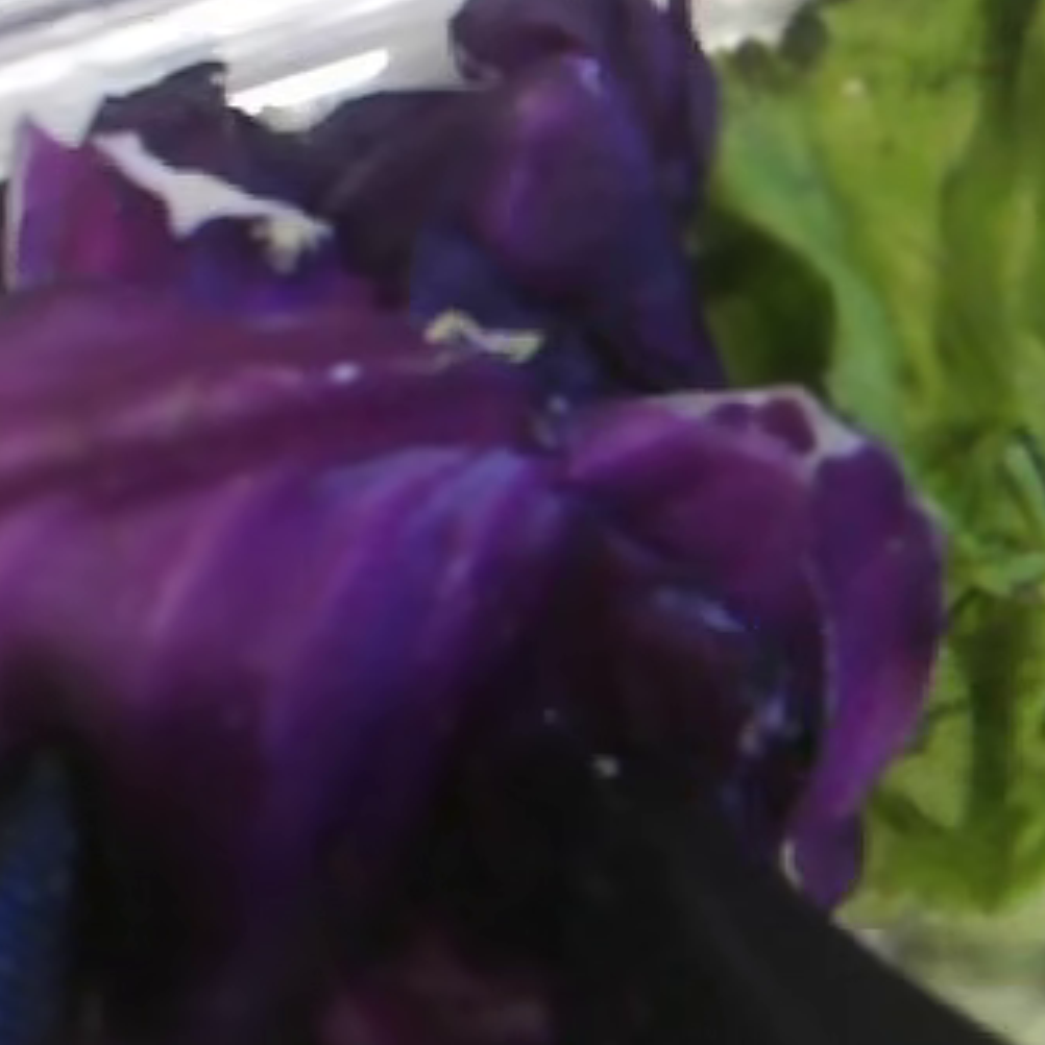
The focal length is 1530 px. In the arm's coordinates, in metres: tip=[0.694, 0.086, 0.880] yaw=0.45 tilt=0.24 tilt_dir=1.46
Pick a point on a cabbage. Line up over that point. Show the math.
Cabbage: at (336, 642)
Where the gripper would land: (320, 861)
Gap right in the picture: about -0.001 m
Gap up in the picture: about 0.021 m
Picture right, in the arm's axes = (cos(yaw), sin(yaw)) = (cos(0.45), sin(0.45)) = (0.900, 0.435)
Picture up, in the arm's axes = (-sin(yaw), cos(yaw)) = (-0.435, 0.900)
Move = gap right * picture right + gap up * picture up = -0.001 * (0.900, 0.435) + 0.021 * (-0.435, 0.900) = (-0.010, 0.018) m
Target = tip + move = (0.694, 0.086) + (-0.010, 0.018) = (0.684, 0.104) m
Distance to move = sqrt((-0.010)^2 + 0.018^2) = 0.021 m
Lined up before the move (within 0.02 m)? 0.021 >= 0.02, so no
